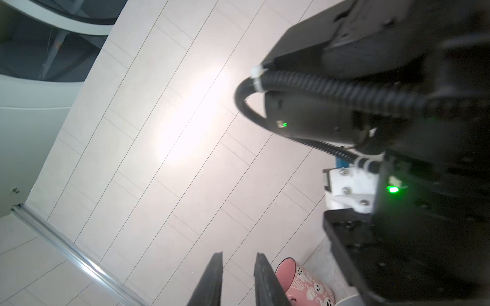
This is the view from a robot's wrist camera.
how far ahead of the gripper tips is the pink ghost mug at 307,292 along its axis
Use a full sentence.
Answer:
To be level with the pink ghost mug at 307,292, the gripper must still advance 5.8 in.
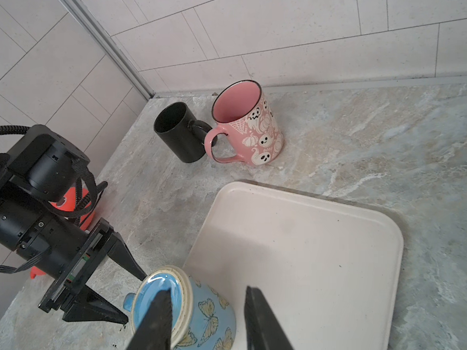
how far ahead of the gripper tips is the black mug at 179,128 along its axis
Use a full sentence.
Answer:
To be level with the black mug at 179,128, the gripper must still advance 16.4 in.
